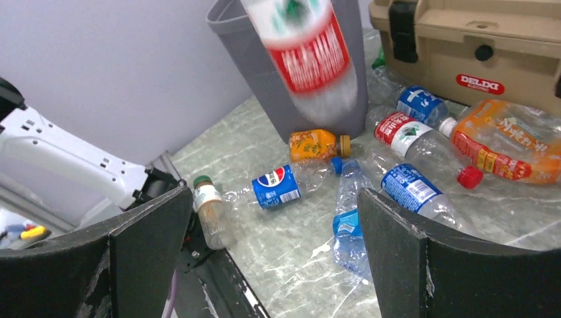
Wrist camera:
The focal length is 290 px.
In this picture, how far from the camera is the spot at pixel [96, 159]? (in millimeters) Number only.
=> 440
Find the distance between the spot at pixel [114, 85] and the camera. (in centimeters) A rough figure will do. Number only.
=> 66
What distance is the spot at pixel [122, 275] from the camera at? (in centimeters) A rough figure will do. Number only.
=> 9
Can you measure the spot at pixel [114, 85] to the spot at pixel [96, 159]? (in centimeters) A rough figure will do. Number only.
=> 30
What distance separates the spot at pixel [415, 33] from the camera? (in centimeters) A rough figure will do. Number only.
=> 48
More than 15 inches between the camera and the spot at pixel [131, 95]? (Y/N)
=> Y.
